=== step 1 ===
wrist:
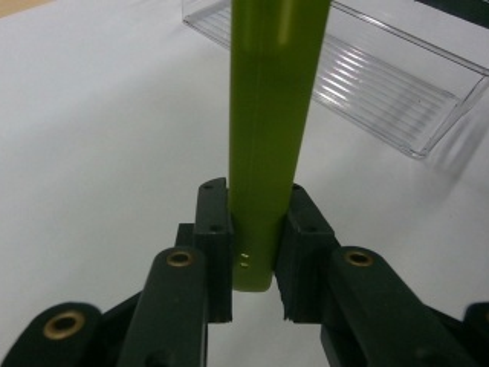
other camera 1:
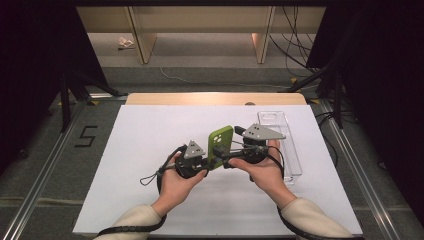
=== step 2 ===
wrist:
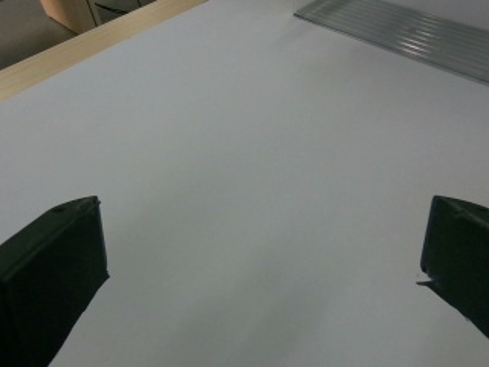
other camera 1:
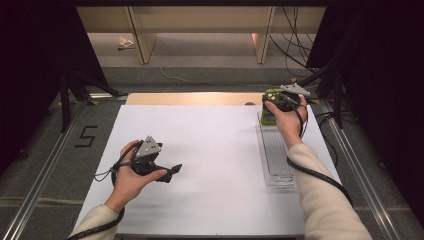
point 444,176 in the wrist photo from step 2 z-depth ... 24.0 centimeters
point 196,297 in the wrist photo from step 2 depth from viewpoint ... 18.8 centimeters
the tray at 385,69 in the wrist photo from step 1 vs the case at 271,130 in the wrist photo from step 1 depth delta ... 24.5 centimeters
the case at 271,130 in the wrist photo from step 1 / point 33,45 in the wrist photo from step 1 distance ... 30.0 centimeters
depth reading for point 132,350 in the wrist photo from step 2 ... 17.0 centimeters
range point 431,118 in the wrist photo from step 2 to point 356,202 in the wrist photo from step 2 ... 11.6 centimeters
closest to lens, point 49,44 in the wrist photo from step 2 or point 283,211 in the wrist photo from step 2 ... Point 283,211 in the wrist photo from step 2
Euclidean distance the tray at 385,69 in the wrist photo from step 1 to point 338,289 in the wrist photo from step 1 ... 30.1 centimeters
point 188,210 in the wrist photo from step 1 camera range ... 20.3 centimeters
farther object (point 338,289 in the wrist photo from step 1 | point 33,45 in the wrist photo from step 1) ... Point 33,45 in the wrist photo from step 1
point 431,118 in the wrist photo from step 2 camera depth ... 27.9 centimeters
